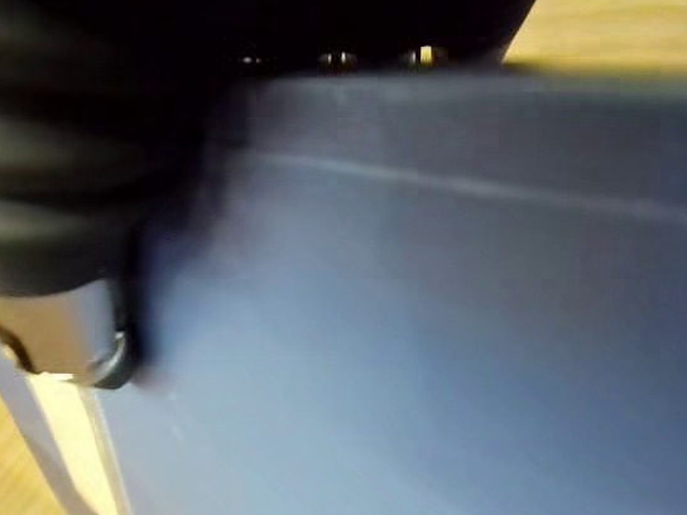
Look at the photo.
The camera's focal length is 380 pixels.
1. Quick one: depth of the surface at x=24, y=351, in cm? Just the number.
10.3
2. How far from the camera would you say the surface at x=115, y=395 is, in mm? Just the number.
132
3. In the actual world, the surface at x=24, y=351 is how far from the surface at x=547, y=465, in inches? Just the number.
5.1
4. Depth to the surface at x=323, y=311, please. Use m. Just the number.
0.075
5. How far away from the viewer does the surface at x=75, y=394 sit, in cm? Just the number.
14.7
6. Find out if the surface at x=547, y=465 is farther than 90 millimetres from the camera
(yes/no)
No
